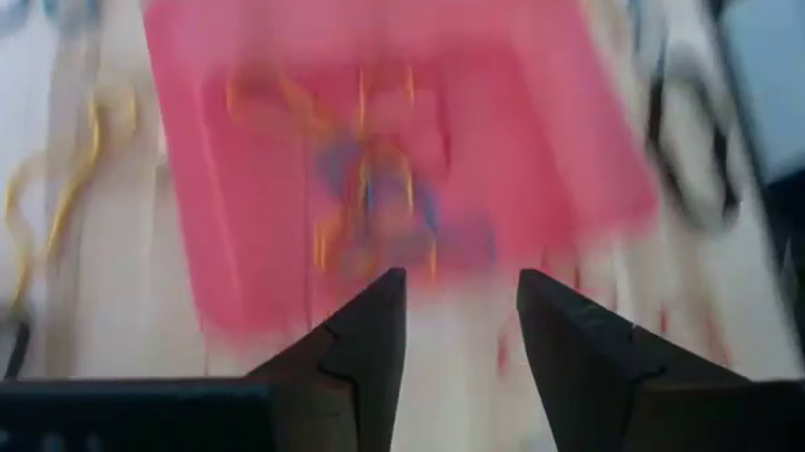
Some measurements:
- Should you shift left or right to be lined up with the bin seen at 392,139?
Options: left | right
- left
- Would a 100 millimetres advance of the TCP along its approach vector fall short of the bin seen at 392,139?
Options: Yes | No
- Yes
